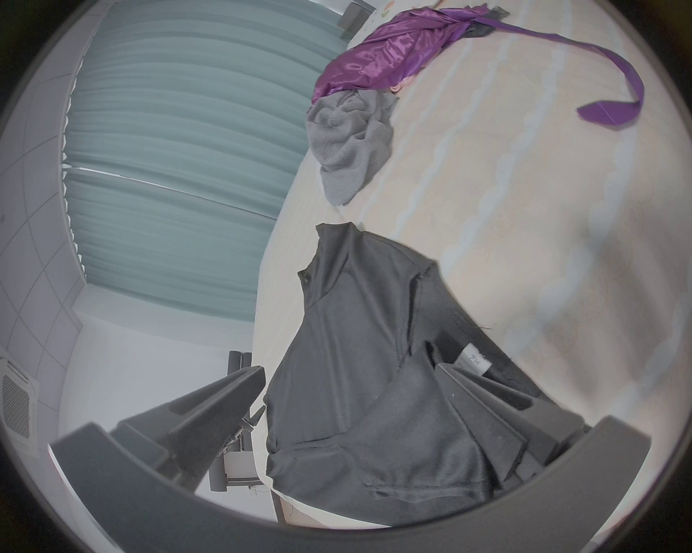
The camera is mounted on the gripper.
Q: What distance is the point at [250, 373] from the camera at?
A: 76 millimeters
Q: How far is the point at [426, 324] from where the picture was taken?
A: 138 millimeters
Q: How far would I have to move to get from the point at [350, 240] to the point at [250, 373] in a straight line?
A: 195 millimeters
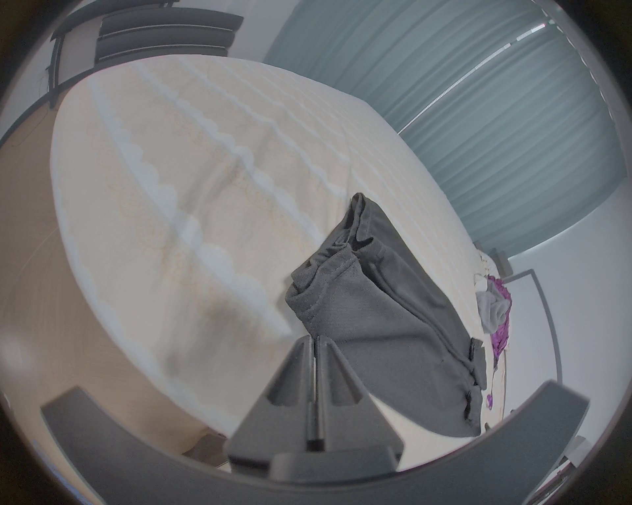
Q: What distance is the point at [411, 299] from the camera at?
A: 184 millimeters
Q: How far is the point at [376, 330] from where the picture was taken?
A: 139 millimeters
Q: How far would I have to move to get from the point at [323, 238] to the point at [376, 330] in a straight line?
A: 95 millimeters
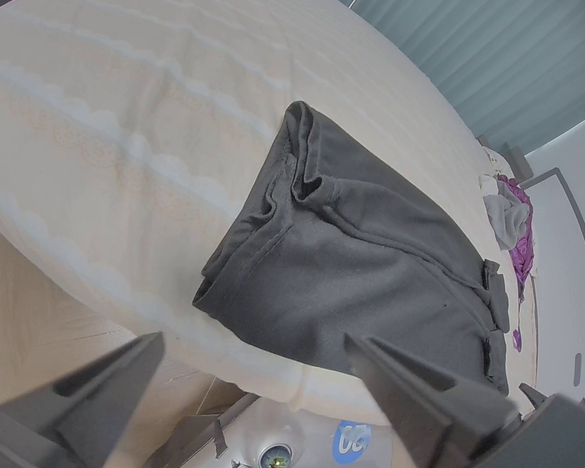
Q: What distance is the point at [151, 166] from the camera at?
A: 110 millimeters
Q: How far is the point at [170, 294] from where the picture was taken?
A: 100 millimeters
Q: How far would I have to move to get from the point at [245, 74] to the point at [151, 166] in a straight line?
A: 140 millimeters
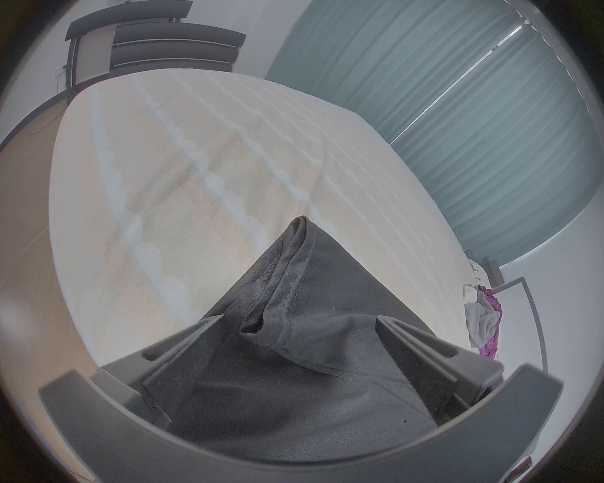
Q: What distance is the point at [199, 234] from the camera at?
A: 109 millimeters
Q: How far is the point at [333, 123] from where the picture was taken?
A: 439 millimeters
Q: How far would I have to move to get from the point at [213, 250] to the point at [333, 123] in a straight line?
A: 527 millimeters
